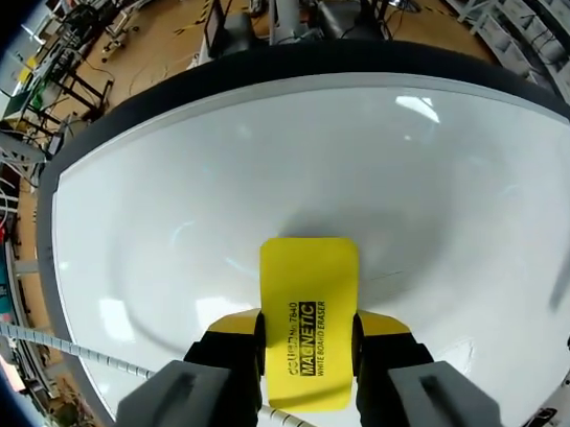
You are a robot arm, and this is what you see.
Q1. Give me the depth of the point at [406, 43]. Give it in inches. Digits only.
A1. 5.8

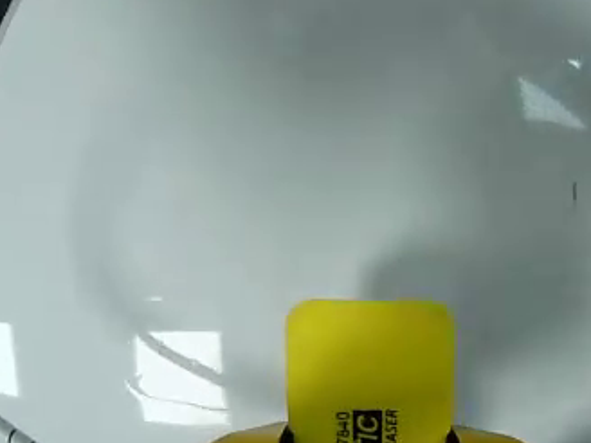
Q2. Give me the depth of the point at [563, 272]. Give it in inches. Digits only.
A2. 6.5

